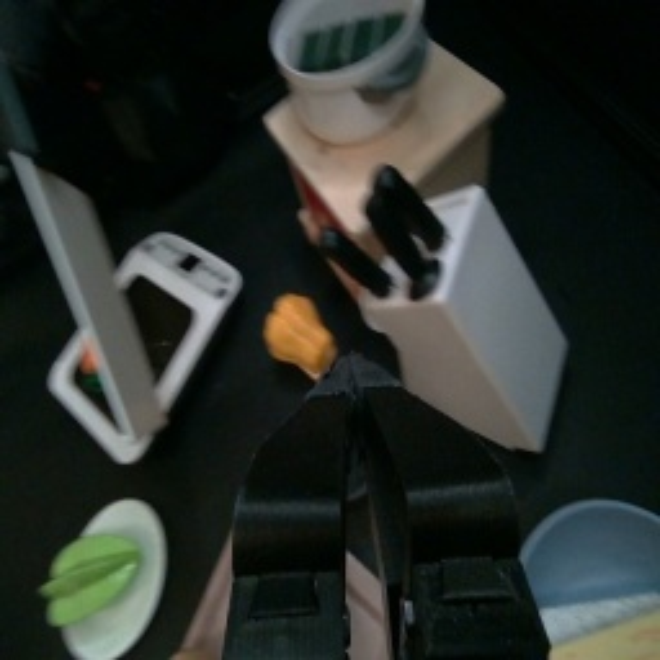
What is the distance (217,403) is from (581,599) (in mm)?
295

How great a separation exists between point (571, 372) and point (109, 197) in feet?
1.81

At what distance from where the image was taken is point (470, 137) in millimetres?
299

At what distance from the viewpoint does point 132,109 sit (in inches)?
17.56

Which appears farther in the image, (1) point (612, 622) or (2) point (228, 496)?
(2) point (228, 496)

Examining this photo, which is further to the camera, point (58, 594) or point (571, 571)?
point (58, 594)

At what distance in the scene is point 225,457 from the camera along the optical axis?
34.8 centimetres

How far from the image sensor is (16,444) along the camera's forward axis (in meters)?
0.41

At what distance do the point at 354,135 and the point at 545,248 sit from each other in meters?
0.18

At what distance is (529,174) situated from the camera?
1.268 ft

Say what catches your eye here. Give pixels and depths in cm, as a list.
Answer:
- white knife block (478, 300): 23.9 cm

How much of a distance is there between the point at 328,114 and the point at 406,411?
22.8 cm

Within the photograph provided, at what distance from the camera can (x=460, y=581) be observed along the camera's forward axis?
70 millimetres

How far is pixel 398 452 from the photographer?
8.5 cm

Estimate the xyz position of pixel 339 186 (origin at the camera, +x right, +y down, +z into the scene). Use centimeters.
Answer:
(0.5, -7.7, 29.3)

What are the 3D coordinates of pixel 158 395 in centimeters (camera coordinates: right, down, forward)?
(-15.3, 4.5, 35.7)

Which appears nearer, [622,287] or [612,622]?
[612,622]

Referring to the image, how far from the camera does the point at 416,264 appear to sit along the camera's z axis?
23.3 centimetres
